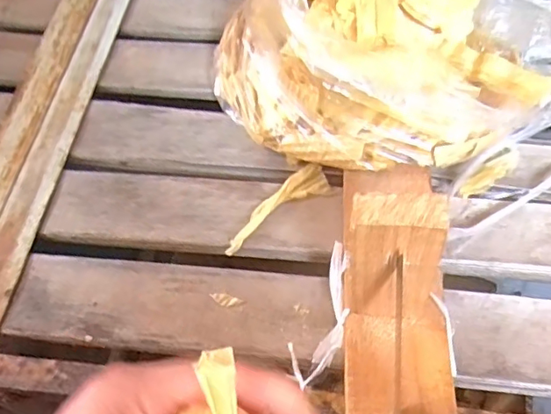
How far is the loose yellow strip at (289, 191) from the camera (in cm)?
38.6
